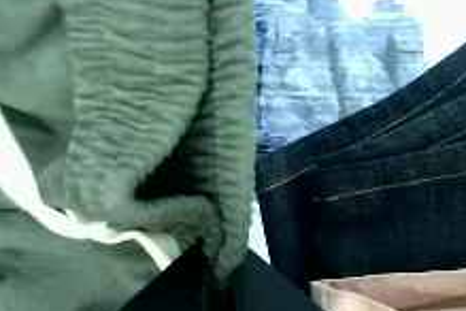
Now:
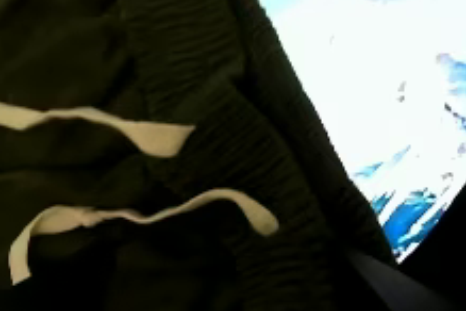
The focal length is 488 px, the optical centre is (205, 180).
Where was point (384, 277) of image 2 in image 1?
on the gripper
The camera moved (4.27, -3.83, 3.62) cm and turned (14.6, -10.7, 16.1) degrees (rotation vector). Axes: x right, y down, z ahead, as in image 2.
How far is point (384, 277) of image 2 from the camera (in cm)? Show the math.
In image 1: it moves with the camera, so can't triangulate
Depth by eye ≈ 12.8 cm
